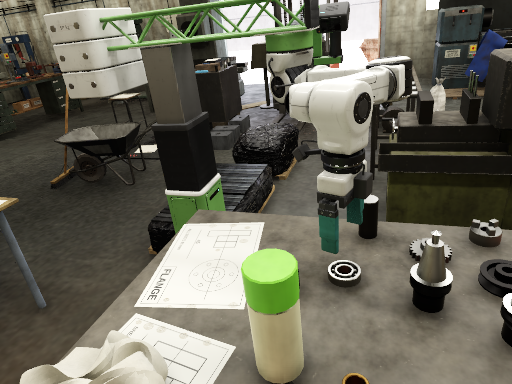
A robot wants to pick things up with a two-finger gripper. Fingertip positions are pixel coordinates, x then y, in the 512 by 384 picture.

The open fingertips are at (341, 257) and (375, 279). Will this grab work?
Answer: No

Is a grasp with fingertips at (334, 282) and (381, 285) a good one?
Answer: No

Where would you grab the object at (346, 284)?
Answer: [[322, 274], [367, 277]]

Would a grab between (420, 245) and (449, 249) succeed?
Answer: Yes

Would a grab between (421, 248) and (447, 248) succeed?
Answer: Yes

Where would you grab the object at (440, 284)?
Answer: [[417, 246], [451, 252]]

